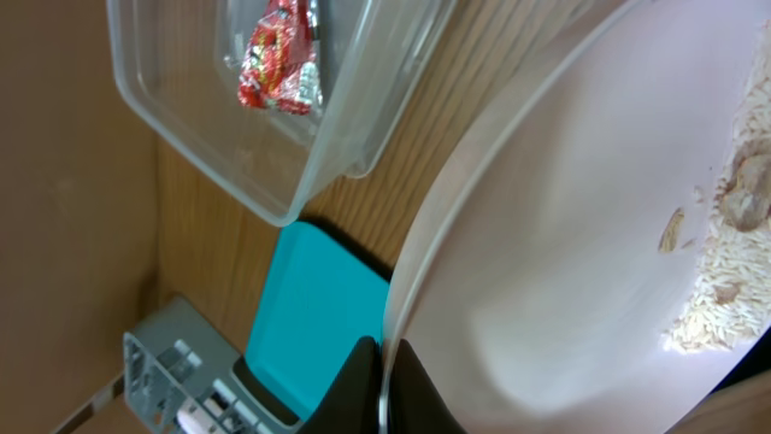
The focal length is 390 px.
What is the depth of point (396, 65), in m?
0.267
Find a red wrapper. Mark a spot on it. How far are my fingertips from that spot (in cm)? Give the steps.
Where the fingertips would meet: at (381, 359), depth: about 9.5 cm
Red wrapper: at (280, 70), depth: about 30.1 cm
Ahead = object depth - fingertip depth = 30.1 - 9.5 = 20.6 cm
Right of the fingertips: about -7.8 cm
Down from the fingertips: about -14.7 cm
Distance = sqrt(ahead^2 + right^2 + down^2) = sqrt(20.6^2 + (-7.8)^2 + (-14.7)^2) = 26.5 cm
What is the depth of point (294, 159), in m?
0.373
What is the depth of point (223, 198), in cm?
49.5
